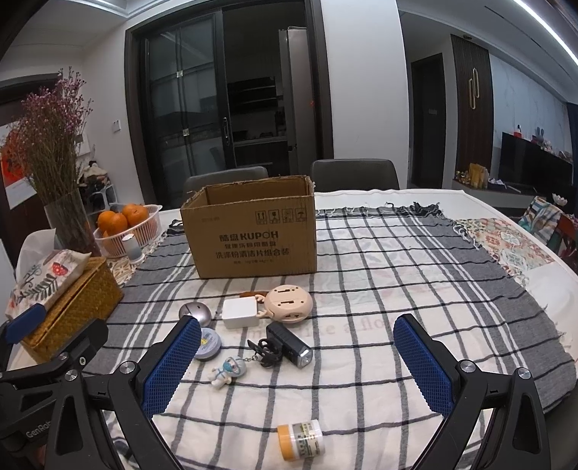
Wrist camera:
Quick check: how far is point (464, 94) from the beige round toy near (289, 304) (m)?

It's about 3.089 metres.

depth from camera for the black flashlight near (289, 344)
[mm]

Depth: 260 millimetres.

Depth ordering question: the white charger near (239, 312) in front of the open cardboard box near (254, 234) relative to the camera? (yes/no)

Yes

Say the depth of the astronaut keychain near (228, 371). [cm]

The camera is 23.8 centimetres from the astronaut keychain near (228, 371).

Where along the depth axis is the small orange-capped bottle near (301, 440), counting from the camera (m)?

Close to 0.147 metres.

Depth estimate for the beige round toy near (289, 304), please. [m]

0.317 metres, roughly.

